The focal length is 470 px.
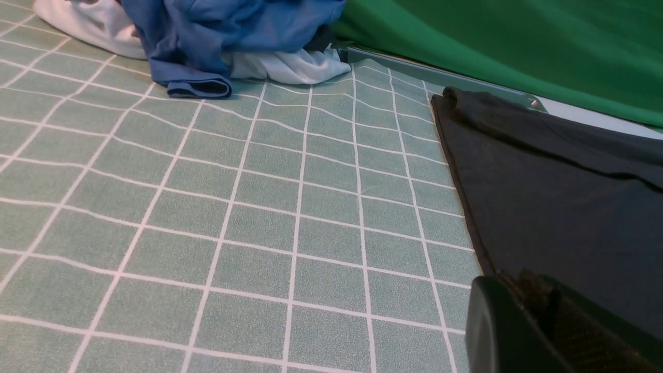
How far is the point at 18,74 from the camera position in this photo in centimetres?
42.7

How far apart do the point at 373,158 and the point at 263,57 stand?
6.65 inches

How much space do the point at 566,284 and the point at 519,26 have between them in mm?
417

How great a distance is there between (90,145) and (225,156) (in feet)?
0.338

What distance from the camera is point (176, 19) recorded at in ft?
1.409

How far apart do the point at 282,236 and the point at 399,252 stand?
0.087 metres

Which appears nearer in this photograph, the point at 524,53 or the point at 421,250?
the point at 421,250

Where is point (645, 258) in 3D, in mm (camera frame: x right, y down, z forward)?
(264, 56, 396)

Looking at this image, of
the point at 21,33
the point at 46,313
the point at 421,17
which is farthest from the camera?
the point at 421,17

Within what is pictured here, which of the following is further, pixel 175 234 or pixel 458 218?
pixel 458 218

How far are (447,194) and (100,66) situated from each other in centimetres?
36.3

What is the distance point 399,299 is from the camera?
307 millimetres

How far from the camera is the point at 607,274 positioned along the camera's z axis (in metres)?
0.369

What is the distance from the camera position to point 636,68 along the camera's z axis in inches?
26.56

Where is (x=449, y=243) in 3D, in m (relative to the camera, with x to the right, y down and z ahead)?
(0.091, 0.040, 0.364)

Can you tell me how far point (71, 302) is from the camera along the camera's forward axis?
257 mm

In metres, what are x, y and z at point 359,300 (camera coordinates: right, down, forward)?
(0.017, 0.070, 0.300)

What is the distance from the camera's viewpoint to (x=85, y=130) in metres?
0.383

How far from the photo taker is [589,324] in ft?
0.308

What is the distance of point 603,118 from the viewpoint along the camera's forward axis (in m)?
0.664

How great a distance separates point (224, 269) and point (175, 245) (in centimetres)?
3.7

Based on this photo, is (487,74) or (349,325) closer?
(349,325)

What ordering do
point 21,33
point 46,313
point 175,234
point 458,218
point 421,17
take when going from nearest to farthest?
point 46,313
point 175,234
point 458,218
point 21,33
point 421,17
